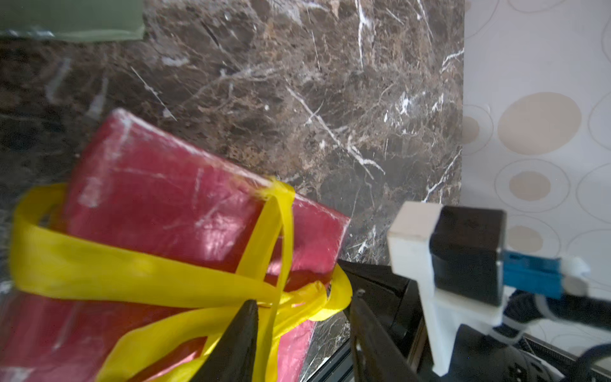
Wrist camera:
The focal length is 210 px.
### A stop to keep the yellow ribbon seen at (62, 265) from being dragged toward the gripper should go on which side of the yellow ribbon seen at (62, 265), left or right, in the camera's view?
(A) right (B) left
(A) right

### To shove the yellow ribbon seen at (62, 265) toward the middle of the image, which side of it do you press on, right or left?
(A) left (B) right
(A) left

